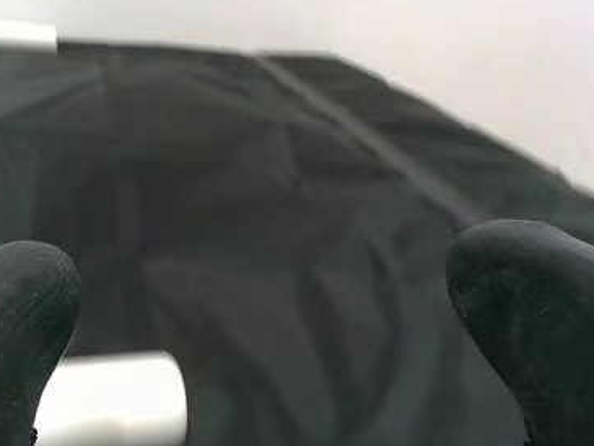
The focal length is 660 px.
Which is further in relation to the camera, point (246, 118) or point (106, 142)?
point (246, 118)

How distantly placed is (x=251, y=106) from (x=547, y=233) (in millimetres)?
416

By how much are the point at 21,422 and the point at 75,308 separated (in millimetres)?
22

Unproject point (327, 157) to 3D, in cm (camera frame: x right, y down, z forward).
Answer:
(1.8, -4.2, 42.1)

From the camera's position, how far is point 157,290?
243mm

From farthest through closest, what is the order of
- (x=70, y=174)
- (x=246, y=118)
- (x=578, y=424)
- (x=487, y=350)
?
(x=246, y=118), (x=70, y=174), (x=487, y=350), (x=578, y=424)

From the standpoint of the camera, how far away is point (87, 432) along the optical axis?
167mm

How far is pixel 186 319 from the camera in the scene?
23.0 centimetres

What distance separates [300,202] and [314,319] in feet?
0.354

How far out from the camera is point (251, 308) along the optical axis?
246mm

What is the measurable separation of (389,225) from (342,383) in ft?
0.452

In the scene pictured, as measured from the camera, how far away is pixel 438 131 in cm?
51.2

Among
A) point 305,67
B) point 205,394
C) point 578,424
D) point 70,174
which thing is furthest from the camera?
point 305,67

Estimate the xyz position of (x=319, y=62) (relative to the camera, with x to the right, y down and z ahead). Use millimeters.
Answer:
(21, -162, 666)

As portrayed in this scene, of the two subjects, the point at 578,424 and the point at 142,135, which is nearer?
the point at 578,424

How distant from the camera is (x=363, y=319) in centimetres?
25.6

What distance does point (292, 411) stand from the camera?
20.0cm

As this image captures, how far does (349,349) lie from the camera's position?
0.775 feet

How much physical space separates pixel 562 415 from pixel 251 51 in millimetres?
642

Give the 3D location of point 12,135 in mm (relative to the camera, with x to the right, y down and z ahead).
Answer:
(-157, -48, 347)

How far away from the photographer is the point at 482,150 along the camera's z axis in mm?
487

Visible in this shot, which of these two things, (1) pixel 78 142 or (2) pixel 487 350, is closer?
(2) pixel 487 350
